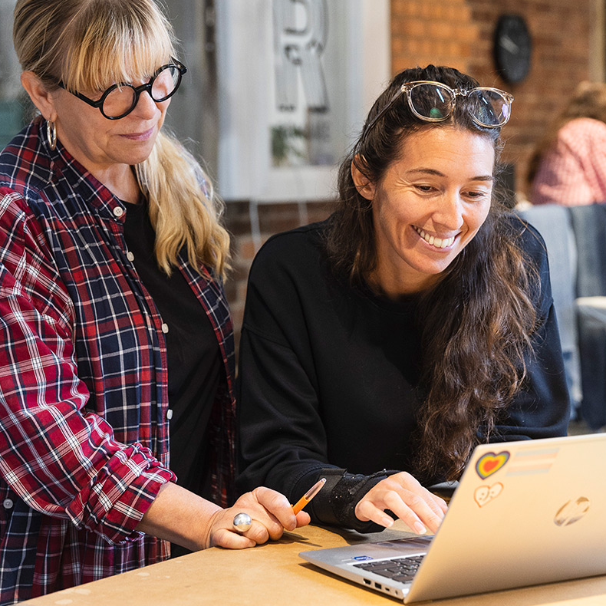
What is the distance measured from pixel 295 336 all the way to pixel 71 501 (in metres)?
0.42

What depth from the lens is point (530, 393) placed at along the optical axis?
5.59 ft

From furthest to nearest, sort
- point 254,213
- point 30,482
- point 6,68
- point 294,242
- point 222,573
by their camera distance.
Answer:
point 6,68
point 254,213
point 294,242
point 30,482
point 222,573

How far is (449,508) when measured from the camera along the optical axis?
3.35 ft

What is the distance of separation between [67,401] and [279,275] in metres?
0.40

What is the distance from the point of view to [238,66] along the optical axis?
449cm

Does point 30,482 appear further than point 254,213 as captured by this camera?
No

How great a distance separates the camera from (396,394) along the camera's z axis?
1.69m

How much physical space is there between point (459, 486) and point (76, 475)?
624mm

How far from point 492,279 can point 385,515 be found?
511 millimetres

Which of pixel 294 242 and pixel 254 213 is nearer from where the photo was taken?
pixel 294 242

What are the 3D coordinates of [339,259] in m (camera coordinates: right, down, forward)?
(0.06, -0.07, 1.73)

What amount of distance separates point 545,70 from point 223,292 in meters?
5.56

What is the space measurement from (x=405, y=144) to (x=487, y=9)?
4.88m

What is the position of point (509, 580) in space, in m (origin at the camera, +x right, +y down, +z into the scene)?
(0.22, 0.29, 1.16)

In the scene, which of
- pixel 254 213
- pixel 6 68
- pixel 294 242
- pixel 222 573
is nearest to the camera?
pixel 222 573

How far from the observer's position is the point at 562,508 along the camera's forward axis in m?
1.11

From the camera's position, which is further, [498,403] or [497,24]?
[497,24]

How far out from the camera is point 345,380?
1.68 meters

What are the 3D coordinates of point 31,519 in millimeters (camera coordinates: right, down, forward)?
(-392, 314, 1593)

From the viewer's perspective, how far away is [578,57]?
7319 millimetres

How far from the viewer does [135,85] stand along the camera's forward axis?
5.27ft

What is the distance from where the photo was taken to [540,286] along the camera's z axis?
178cm
